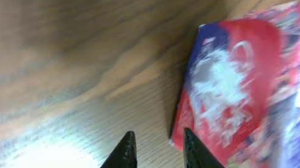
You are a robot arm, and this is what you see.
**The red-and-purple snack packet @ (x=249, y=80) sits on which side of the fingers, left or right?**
Right.

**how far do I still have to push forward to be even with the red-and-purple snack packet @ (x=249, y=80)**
5.2 centimeters.

